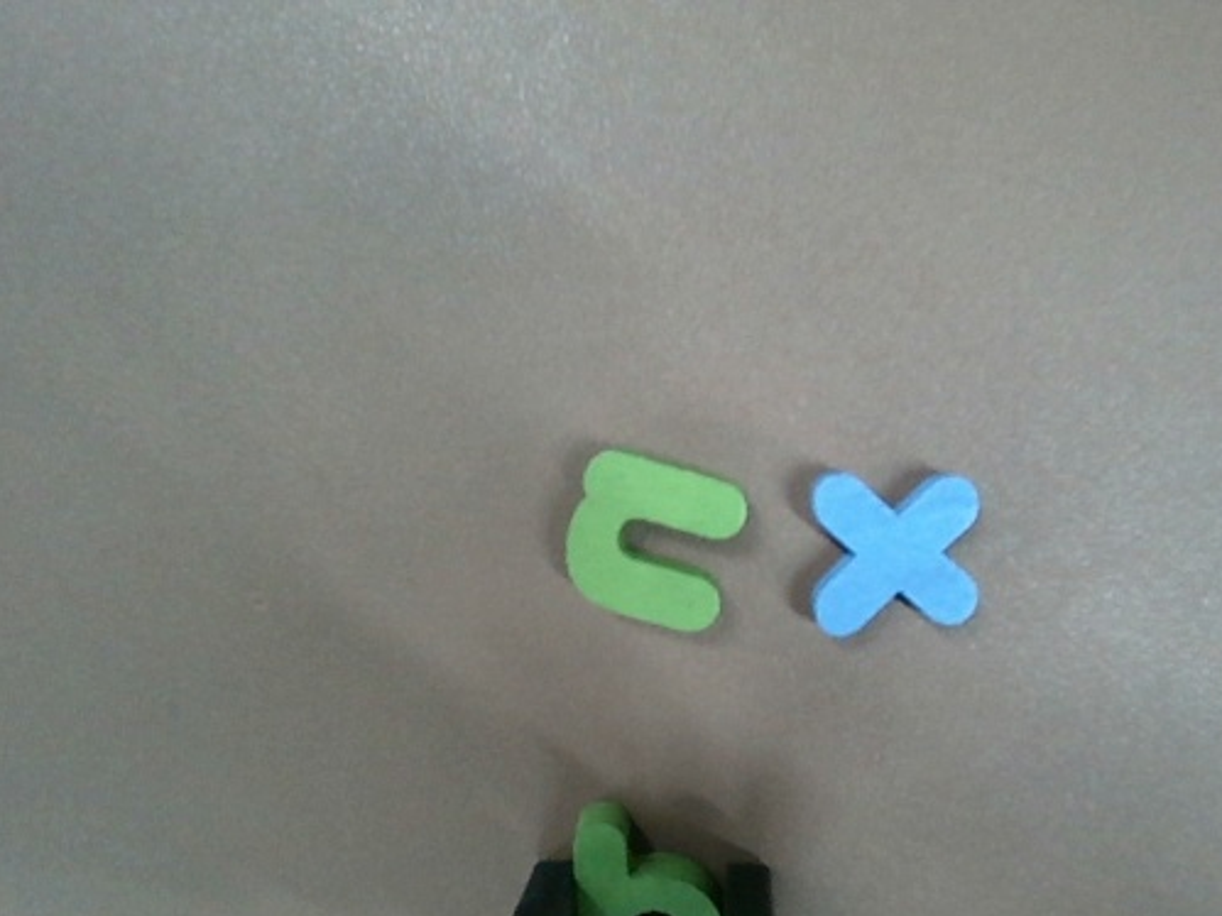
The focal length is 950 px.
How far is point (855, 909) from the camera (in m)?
0.158
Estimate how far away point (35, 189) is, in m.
0.137
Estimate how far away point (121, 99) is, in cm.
13.4
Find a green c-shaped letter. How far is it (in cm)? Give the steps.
Pixel: (633, 488)
Edge pixels: (631, 615), (673, 467)
Apparent size = sqrt((673 - 631)^2 + (615 - 467)^2) = 154 px
Physical size: about 2.3 cm
Depth = focal length * physical size / apparent size = 950 * 2.3 / 154 = 14.2 cm
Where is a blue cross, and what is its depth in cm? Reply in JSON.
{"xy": [899, 544], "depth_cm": 14.0}
